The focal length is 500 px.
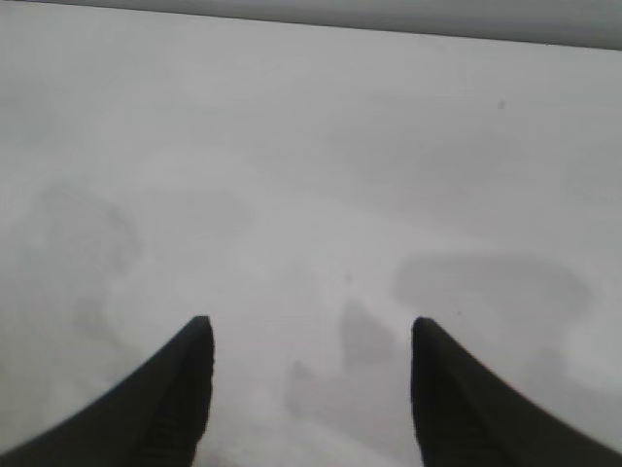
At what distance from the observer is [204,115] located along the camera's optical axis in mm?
311

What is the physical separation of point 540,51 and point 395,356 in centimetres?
17.2

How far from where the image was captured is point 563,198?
23.5cm

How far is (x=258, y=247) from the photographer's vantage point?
277 millimetres

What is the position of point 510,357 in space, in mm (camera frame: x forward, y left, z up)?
(225, -88, -60)

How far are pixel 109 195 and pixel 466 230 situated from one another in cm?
21.8

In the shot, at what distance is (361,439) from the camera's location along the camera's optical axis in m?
0.235

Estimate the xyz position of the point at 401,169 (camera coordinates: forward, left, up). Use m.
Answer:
(0.263, -0.046, 0.028)

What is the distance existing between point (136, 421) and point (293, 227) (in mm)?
199

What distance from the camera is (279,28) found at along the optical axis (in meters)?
0.313

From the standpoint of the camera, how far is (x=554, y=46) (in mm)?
257

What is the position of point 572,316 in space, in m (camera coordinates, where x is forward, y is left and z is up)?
(0.222, -0.114, -0.041)

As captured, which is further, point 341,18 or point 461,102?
point 341,18

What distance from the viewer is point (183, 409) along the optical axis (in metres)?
0.096

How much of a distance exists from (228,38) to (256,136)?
0.075 m

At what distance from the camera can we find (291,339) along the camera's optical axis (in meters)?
0.257

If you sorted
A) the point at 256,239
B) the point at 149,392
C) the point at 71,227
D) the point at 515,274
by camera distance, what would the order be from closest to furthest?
the point at 149,392 < the point at 515,274 < the point at 256,239 < the point at 71,227

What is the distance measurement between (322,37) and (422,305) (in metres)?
0.170

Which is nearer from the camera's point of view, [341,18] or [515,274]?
[515,274]

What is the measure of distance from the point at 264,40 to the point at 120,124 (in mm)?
110

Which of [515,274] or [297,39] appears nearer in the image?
[515,274]

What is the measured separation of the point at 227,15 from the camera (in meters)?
0.362

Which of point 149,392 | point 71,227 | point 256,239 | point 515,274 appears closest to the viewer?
point 149,392
